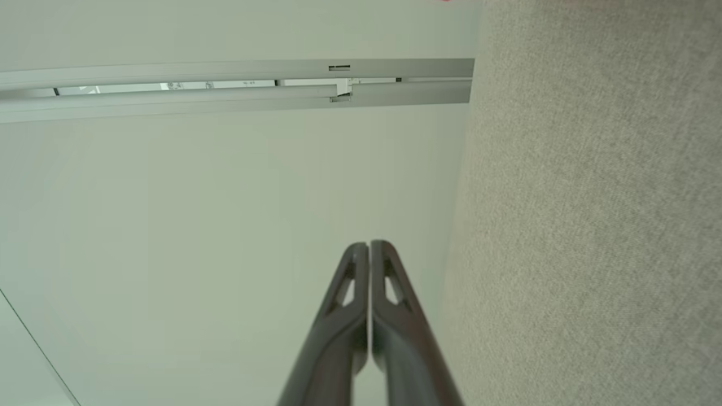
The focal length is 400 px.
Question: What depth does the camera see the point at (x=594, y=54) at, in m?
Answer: The depth is 0.196 meters.

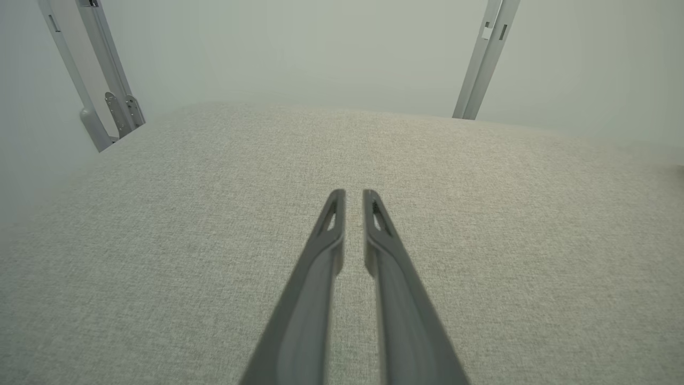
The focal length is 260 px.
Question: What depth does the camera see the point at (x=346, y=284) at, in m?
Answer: The depth is 0.186 meters.

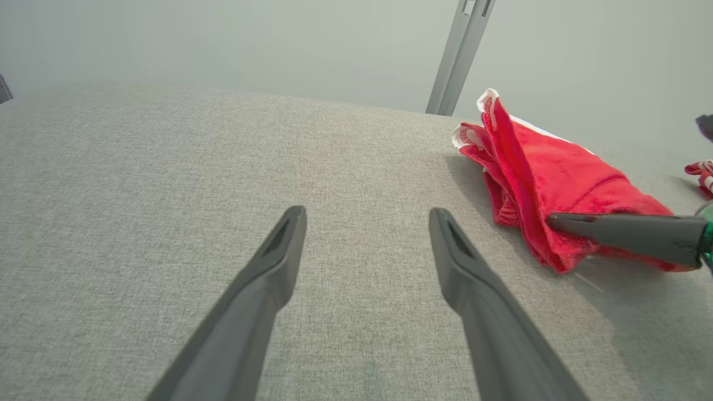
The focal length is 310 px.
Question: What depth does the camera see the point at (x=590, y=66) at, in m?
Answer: The depth is 0.692 meters.

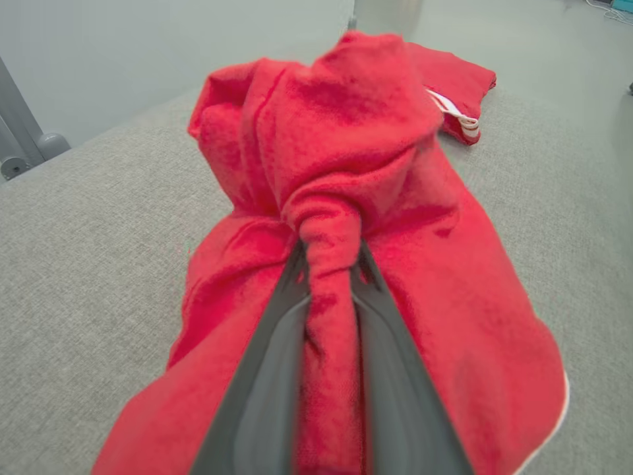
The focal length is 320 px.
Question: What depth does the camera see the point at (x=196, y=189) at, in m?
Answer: The depth is 0.235 meters.

